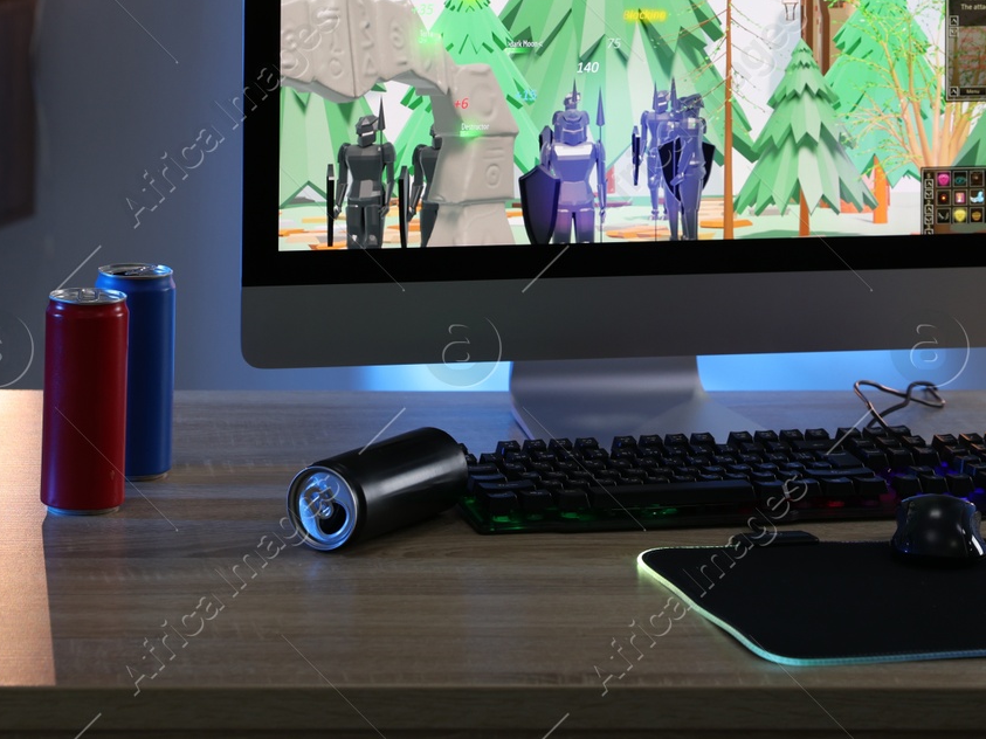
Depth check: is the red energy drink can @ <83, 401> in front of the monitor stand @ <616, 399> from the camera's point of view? Yes.
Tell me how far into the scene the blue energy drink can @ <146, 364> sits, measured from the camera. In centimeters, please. 191.0
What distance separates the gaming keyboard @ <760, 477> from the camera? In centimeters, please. 187.0
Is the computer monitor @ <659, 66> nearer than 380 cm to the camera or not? Yes.
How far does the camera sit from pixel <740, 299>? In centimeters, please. 208.4
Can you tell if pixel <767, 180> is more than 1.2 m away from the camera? Yes.
